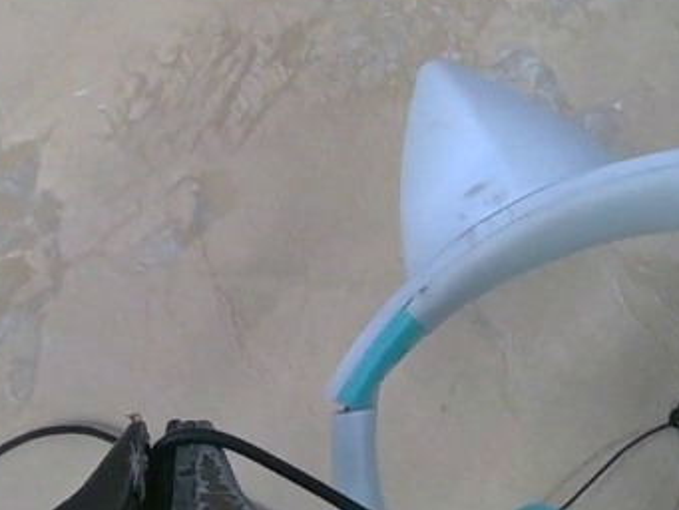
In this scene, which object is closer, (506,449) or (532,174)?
(532,174)

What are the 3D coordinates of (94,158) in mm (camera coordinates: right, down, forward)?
(-108, -42, 367)

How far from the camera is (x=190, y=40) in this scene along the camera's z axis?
0.375 meters

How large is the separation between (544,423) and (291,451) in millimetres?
96

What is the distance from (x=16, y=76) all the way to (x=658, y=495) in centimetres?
31.5

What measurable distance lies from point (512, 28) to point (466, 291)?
22.0cm

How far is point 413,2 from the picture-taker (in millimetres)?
370

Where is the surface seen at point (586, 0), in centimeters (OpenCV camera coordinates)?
(9.7, -10.1, 36.4)

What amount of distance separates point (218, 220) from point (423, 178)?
0.599 ft

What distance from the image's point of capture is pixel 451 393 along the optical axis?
33.4 centimetres

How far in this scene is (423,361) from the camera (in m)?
0.337

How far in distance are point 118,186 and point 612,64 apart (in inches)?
8.11

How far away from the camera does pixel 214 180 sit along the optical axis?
360mm

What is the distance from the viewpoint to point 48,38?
0.381 meters

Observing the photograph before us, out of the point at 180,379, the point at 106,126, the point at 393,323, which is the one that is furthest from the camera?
the point at 106,126

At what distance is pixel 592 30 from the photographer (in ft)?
1.183

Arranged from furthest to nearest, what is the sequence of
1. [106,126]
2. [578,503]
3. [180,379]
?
[106,126] → [180,379] → [578,503]

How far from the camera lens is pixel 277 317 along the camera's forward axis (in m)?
0.345

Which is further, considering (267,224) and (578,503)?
(267,224)

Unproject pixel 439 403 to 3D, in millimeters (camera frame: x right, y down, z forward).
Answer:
(37, 57, 333)

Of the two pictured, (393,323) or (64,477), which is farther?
(64,477)

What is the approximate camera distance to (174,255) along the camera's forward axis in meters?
0.354

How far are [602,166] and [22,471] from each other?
266mm
